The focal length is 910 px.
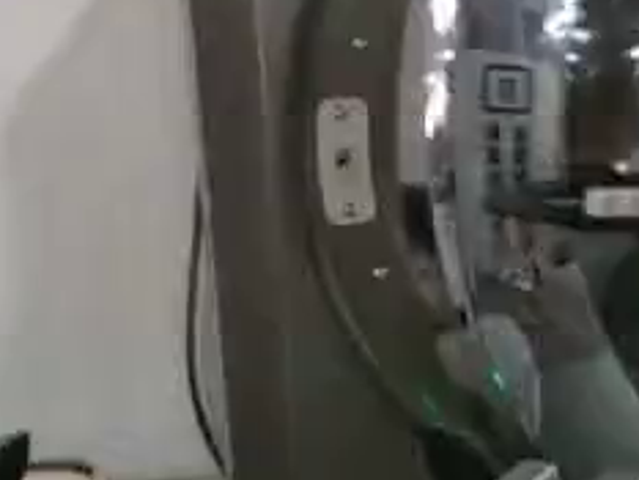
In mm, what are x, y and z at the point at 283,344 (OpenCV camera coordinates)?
(-26, 70, 615)

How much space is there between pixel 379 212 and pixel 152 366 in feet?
2.63

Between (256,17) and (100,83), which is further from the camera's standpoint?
(100,83)

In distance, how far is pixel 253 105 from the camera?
0.60m

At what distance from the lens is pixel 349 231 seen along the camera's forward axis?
24.33 inches

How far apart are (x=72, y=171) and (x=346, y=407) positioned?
2.683 ft

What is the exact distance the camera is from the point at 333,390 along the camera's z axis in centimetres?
61.7

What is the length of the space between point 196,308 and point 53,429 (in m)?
0.30

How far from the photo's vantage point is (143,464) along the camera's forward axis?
1.35 meters

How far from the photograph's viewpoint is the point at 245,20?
1.944 feet

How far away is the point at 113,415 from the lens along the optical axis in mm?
1337

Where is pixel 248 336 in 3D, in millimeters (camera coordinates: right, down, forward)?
(-51, 66, 621)

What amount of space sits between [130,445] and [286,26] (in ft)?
3.00

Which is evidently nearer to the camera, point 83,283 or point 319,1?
point 319,1

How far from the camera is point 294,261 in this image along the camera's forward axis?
61.0 centimetres

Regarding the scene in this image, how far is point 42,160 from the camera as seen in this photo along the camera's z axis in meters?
1.30

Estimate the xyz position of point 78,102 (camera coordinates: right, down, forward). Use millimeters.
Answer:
(-357, -202, 1301)

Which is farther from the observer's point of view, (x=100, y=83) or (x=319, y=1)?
(x=100, y=83)

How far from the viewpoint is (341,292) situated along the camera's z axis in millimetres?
616

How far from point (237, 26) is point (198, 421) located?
840mm

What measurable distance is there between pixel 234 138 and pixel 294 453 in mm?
218
